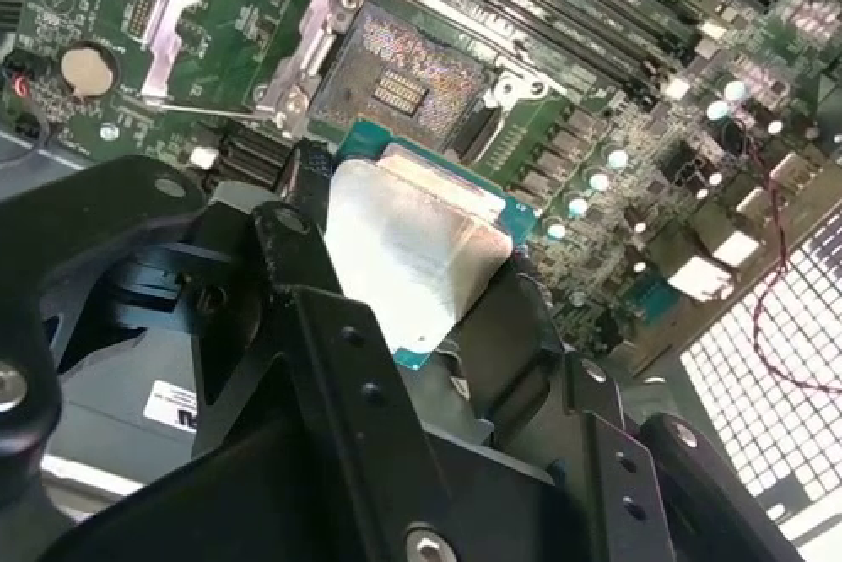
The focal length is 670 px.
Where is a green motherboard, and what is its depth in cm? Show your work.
Pixel: (615, 41)
Edge pixels: (46, 108), (817, 108)
Size in the image = 817 - 46 = 771 px
True size: about 31.7 cm
Depth = focal length * true size / size in the image = 670 * 31.7 / 771 = 27.5 cm
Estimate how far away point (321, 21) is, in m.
0.25
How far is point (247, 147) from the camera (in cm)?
28.4
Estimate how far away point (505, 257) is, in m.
0.15
